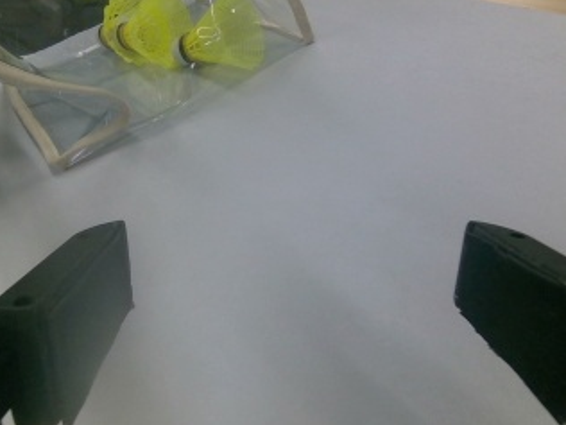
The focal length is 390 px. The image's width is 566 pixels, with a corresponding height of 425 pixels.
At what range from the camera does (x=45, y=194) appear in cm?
26.2

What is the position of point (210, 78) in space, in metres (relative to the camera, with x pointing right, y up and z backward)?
(-0.063, 0.117, -0.334)

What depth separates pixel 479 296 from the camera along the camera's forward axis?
0.09 metres

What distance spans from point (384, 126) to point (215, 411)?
0.20 m

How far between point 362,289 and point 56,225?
19.4cm

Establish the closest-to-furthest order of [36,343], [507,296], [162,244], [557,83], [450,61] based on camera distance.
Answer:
[36,343] → [507,296] → [162,244] → [557,83] → [450,61]

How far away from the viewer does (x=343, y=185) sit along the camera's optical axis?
0.23 meters

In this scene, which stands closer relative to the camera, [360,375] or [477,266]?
[477,266]

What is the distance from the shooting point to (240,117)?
0.29 m

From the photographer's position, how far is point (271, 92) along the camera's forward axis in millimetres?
307

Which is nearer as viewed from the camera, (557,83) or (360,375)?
(360,375)

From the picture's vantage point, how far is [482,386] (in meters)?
0.15

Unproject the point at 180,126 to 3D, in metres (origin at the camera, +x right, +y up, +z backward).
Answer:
(-0.079, 0.066, -0.294)

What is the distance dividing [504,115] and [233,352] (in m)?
0.21

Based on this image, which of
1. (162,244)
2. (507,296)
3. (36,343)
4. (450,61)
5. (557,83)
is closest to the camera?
(36,343)

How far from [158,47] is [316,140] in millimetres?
194

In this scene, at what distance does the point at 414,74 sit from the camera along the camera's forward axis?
11.57 inches

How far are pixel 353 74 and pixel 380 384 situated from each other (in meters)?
0.23

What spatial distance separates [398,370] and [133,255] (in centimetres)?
14.8

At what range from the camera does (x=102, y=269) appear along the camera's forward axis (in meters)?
0.08

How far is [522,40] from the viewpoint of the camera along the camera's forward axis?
11.93 inches

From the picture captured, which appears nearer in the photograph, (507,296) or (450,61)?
(507,296)

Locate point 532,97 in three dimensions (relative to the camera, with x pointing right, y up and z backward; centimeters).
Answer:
(15.8, 7.3, -25.7)
